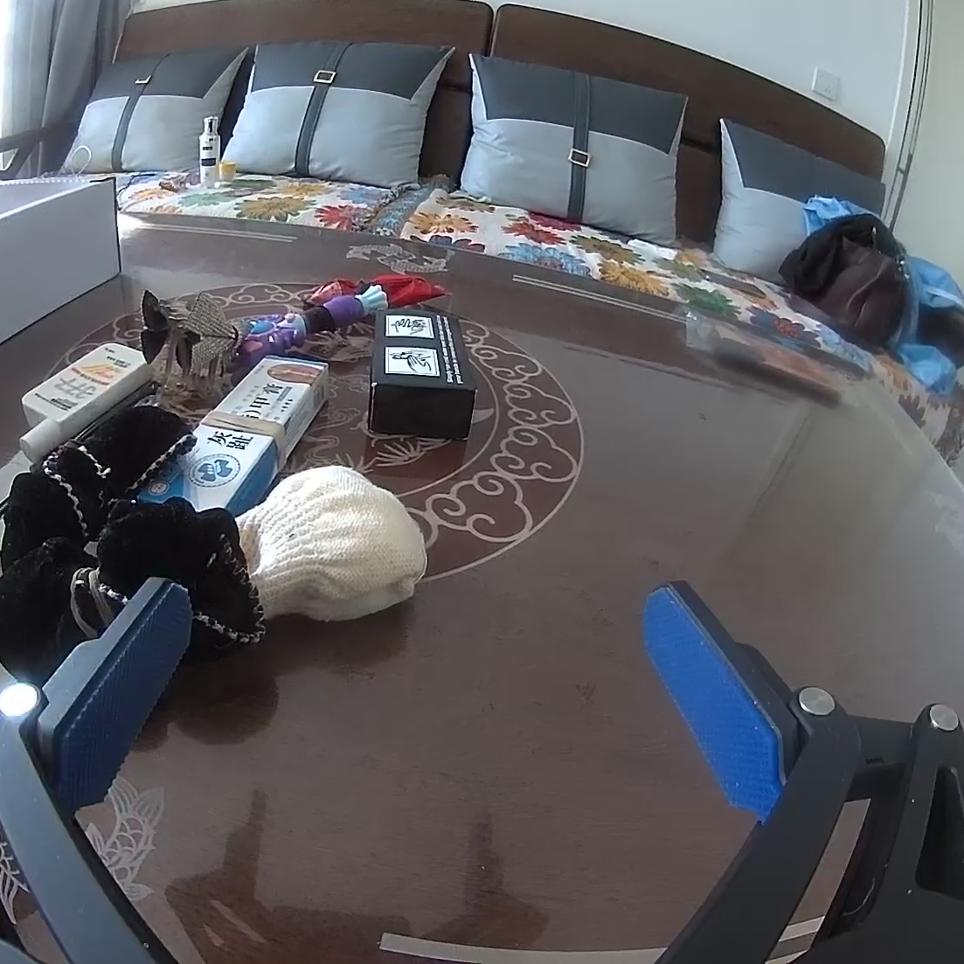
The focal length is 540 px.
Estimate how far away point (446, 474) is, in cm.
28.1
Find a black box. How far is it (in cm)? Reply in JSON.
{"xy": [421, 374], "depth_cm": 29.6}
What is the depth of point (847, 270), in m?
0.901
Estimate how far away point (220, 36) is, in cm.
128.3
